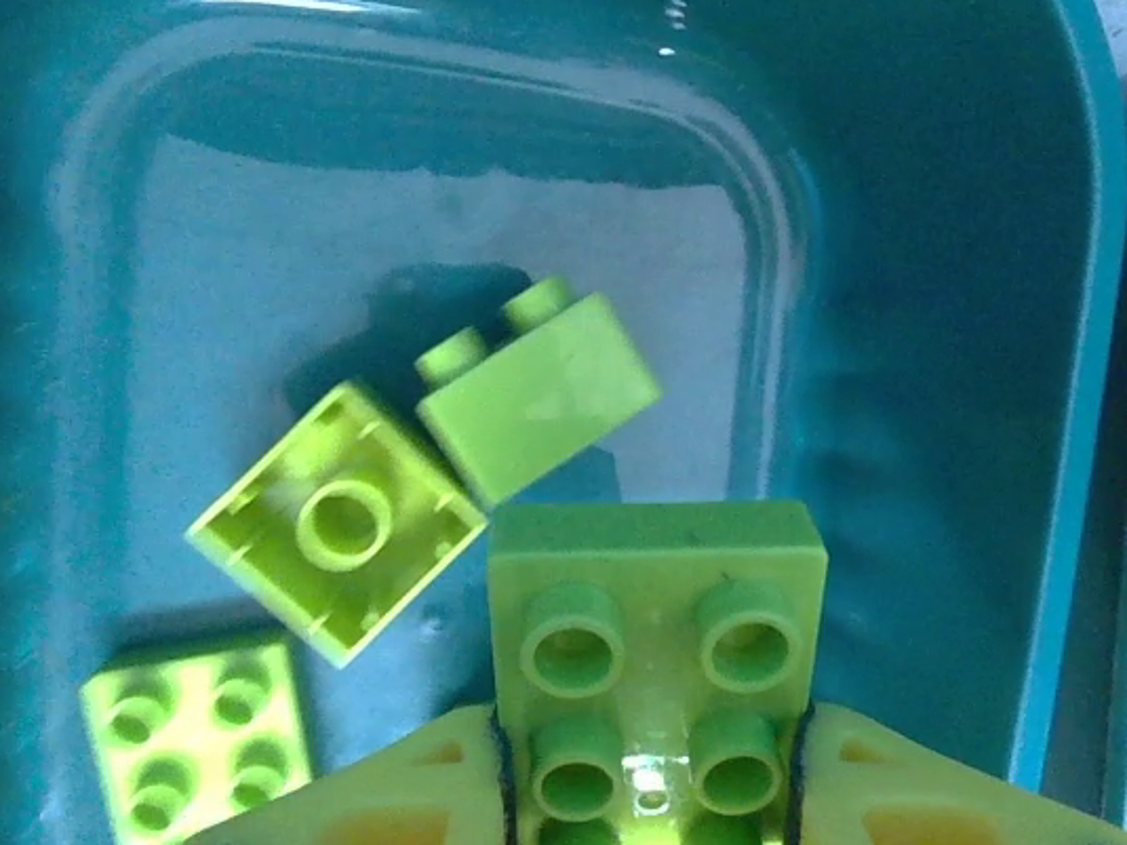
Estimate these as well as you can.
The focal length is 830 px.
Tapping the dark teal plastic tray located at 262,165 on its right edge sends it which way, toward the centre or away from the centre of the image?
=> Away from the centre
Want the dark teal plastic tray located at 262,165 farther from the image centre? Push it from which side, right or left?
=> Right
If the green lego located at 350,517 swapped spots with whatever lies at the centre of the frame, would the green lego located at 350,517 head right or left?
=> Right
If a marble started at the green lego located at 350,517 and rolled straight toward the left edge of the photo, would it cross the photo's centre line?
=> No
